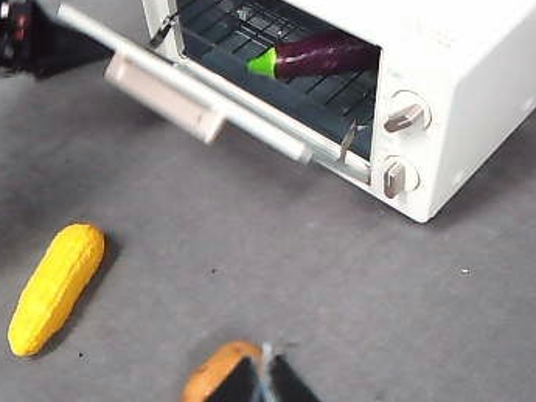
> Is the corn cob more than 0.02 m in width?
yes
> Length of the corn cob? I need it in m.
0.131 m
